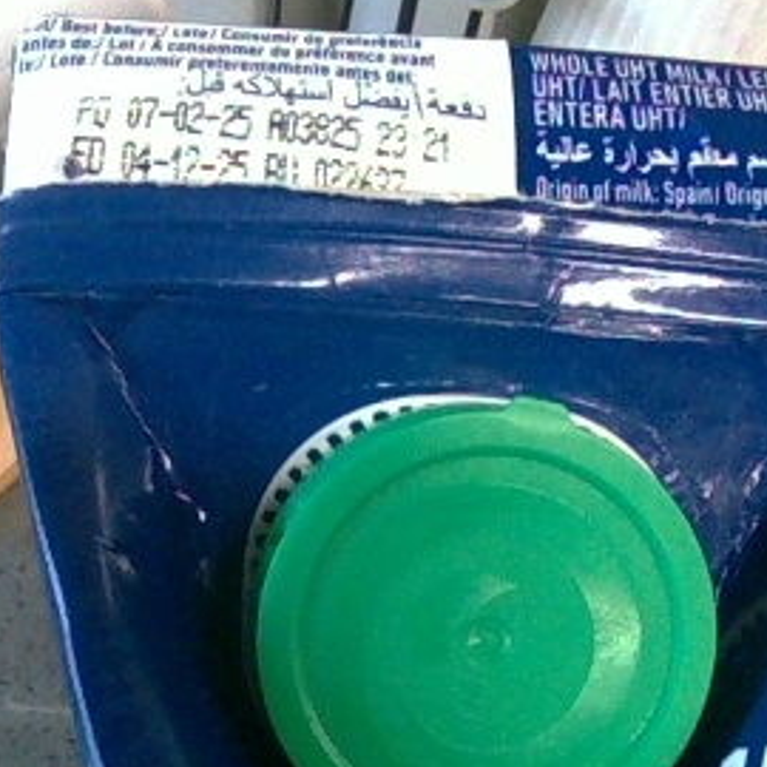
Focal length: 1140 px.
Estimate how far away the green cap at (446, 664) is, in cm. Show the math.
Real size ≈ 2.8 cm
Opposite edges: (257, 664), (711, 664)
Apparent size = 711 - 257 = 454 px
Depth = focal length × real size / apparent size = 1140 × 2.8 / 454 = 7.0 cm
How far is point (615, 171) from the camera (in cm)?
7.8
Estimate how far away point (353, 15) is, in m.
0.510
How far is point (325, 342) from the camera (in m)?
0.074
